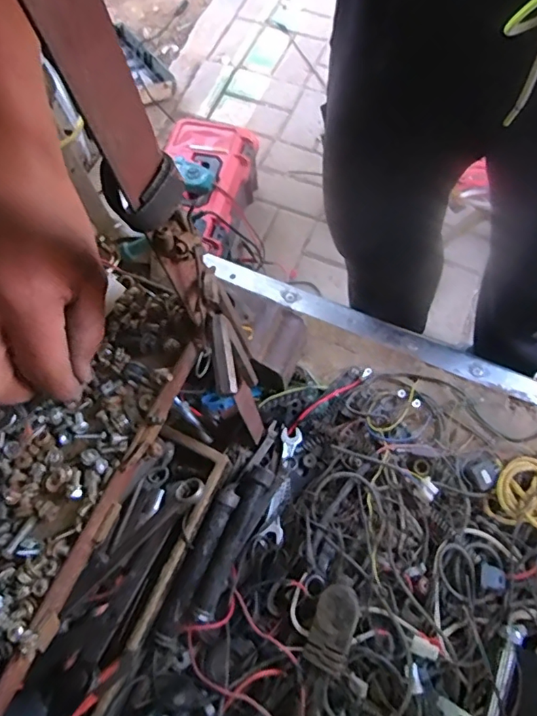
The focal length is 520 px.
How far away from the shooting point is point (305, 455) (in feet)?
2.259

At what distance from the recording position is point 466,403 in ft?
2.331

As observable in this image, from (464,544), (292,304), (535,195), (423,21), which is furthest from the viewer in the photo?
(292,304)

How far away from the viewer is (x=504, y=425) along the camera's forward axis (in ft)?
2.332

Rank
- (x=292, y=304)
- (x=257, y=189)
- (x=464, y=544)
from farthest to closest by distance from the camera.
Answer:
(x=257, y=189) > (x=292, y=304) > (x=464, y=544)

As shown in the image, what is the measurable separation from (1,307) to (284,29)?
58.57 inches

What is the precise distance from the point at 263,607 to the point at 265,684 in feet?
0.240

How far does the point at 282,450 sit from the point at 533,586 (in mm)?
347

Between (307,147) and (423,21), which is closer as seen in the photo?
(423,21)

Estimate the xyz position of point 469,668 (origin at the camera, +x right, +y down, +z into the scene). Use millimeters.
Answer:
(228, 349, 592)

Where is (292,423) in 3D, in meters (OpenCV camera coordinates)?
(0.034, 0.087, 0.705)

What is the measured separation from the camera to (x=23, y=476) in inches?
11.46

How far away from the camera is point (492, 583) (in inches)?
24.34

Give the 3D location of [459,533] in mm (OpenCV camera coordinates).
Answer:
(240, 218, 646)

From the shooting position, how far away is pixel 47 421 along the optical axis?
30.1 cm

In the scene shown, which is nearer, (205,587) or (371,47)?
(371,47)

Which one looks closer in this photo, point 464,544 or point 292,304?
point 464,544

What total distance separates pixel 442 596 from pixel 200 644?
0.290 m

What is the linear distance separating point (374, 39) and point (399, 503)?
51.7cm

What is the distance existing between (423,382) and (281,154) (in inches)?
30.70

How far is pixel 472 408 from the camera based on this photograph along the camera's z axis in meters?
0.707

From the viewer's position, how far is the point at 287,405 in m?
0.711

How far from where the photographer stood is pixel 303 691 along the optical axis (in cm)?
56.5
